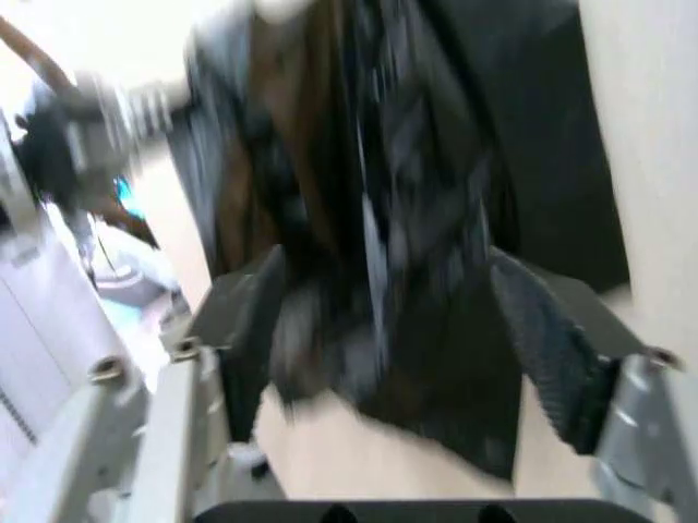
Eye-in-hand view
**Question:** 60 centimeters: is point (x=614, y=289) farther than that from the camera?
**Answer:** no

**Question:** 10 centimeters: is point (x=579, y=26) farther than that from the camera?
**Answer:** yes

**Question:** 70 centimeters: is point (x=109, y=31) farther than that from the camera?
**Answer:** no

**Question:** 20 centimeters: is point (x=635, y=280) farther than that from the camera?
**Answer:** yes

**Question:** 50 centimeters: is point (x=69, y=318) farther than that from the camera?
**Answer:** yes

